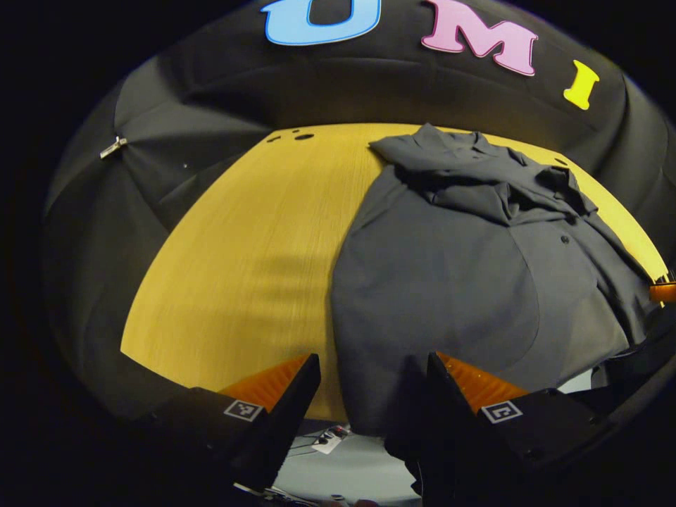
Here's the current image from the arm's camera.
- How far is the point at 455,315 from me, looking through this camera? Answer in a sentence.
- The scene depth at the point at 455,315 is 161 millimetres.
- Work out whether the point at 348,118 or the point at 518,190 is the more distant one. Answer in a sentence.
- Of the two, the point at 348,118 and the point at 518,190, the farther is the point at 348,118.
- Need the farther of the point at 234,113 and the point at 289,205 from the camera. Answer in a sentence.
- Out of the point at 234,113 and the point at 289,205, the one further from the camera is the point at 234,113.
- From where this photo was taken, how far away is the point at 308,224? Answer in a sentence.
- Relative to the camera, the point at 308,224 sits at a depth of 270 millimetres.
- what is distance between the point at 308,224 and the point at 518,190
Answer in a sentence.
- The 3D distance between the point at 308,224 and the point at 518,190 comes to 278 millimetres.
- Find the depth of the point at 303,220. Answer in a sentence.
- From the look of it, the point at 303,220 is 276 millimetres from the camera.
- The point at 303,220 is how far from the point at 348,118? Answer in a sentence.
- The distance from the point at 348,118 to the point at 303,220 is 522 millimetres.
